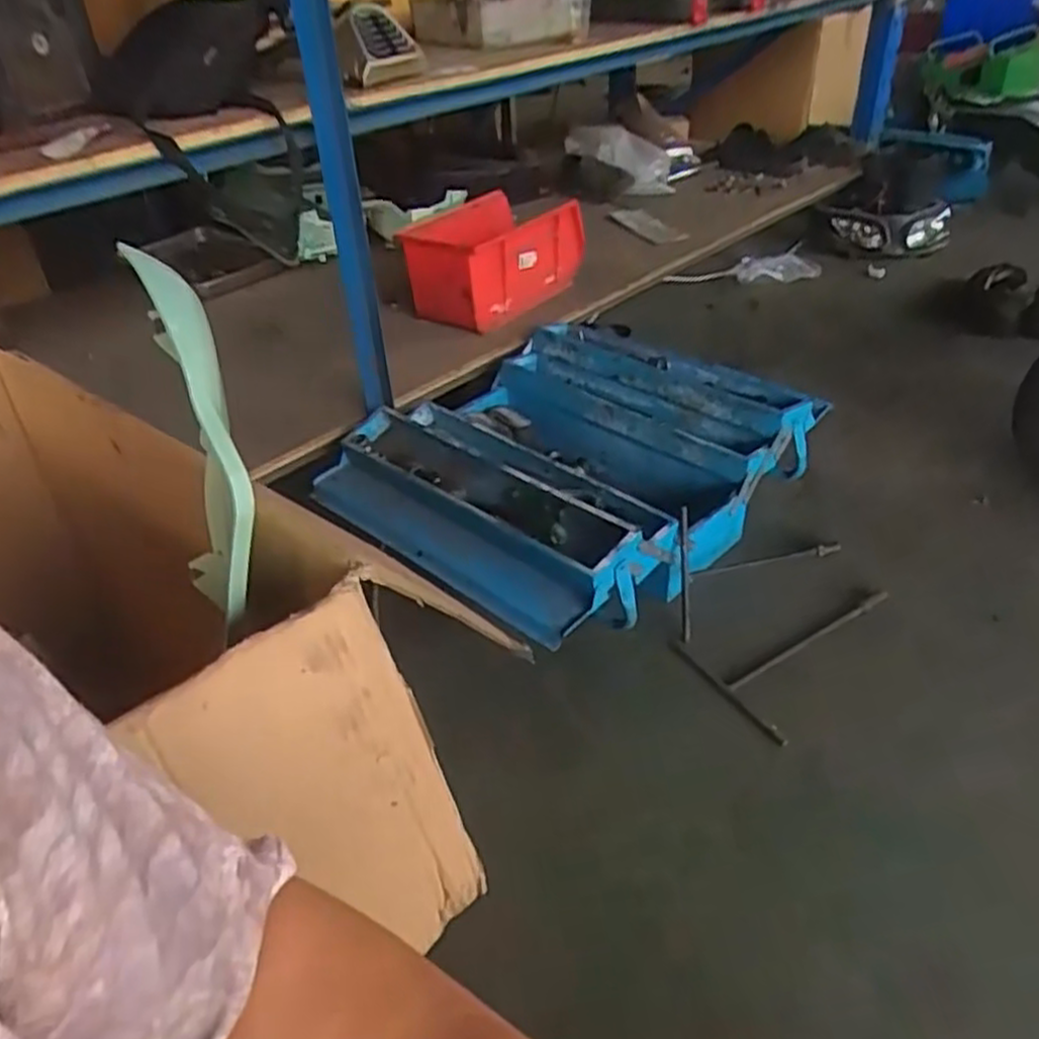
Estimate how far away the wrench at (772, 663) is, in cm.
105.0
